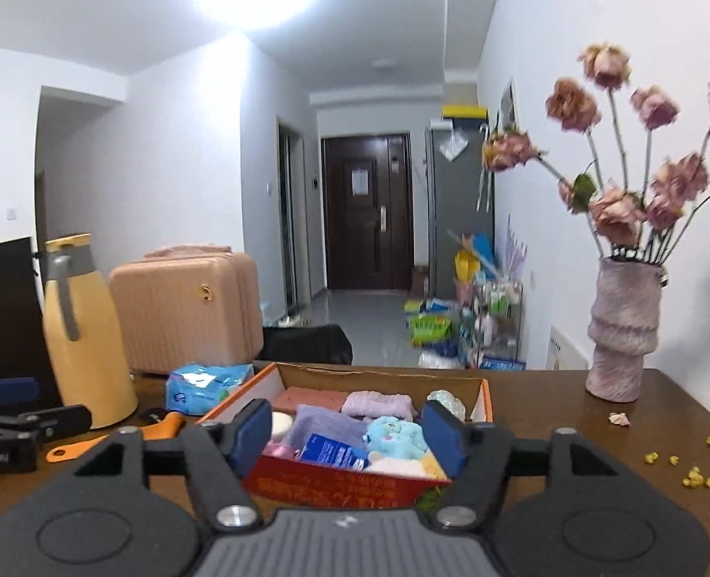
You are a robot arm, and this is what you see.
Question: I want to know how far the spot at pixel (230, 327) is from the camera. (Unit: m)
Answer: 0.6m.

Question: Please tell me the depth of the spot at pixel (566, 46) as seen from the camera. (Unit: m)
Answer: 1.0m.

Question: For this image, determine the depth of the spot at pixel (319, 35). (Unit: m)
Answer: 2.8m.

